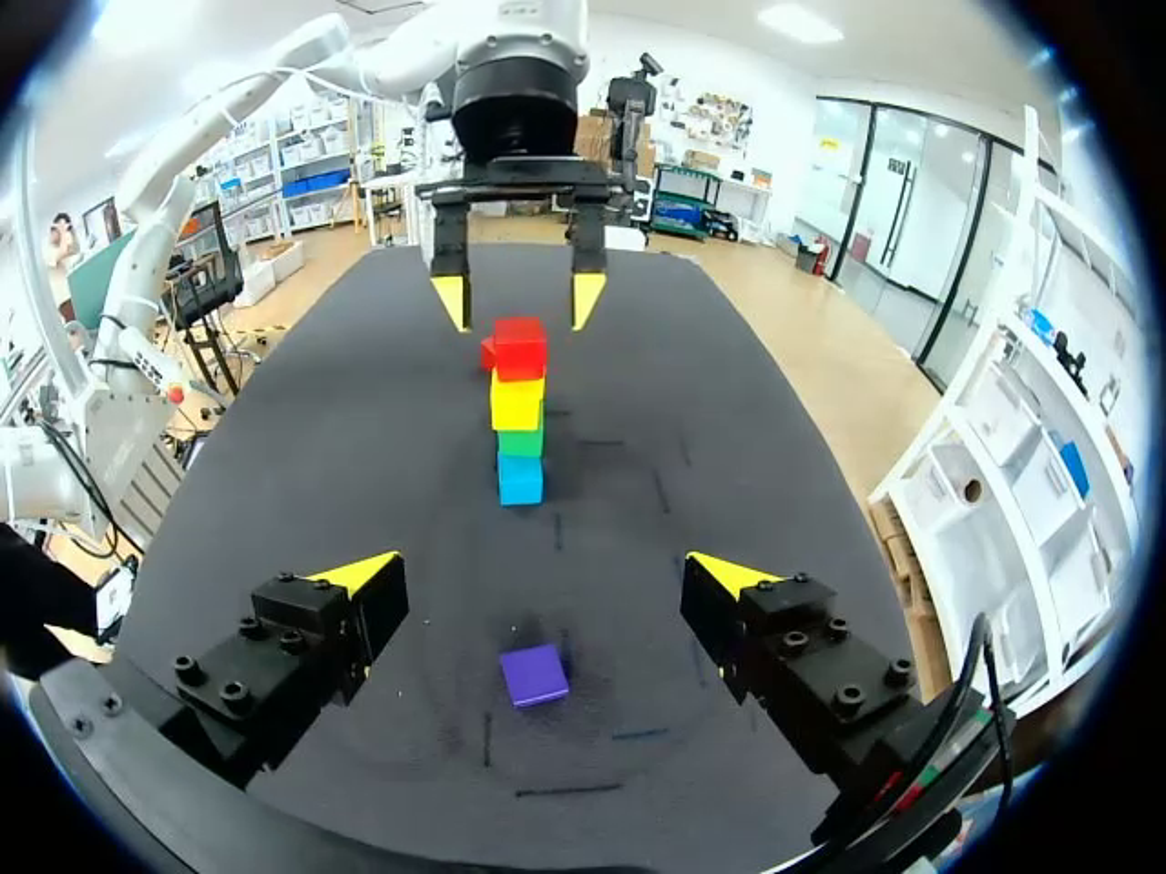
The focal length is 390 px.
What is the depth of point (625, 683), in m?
0.190
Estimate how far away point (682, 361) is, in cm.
43.7
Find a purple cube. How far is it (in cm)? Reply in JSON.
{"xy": [536, 681], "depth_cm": 16.4}
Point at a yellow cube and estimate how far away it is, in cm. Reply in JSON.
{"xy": [516, 401], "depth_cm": 24.0}
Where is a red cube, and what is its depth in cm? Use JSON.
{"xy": [520, 341], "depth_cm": 22.4}
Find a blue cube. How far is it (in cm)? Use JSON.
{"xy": [520, 474], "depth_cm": 26.3}
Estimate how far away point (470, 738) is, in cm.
15.8
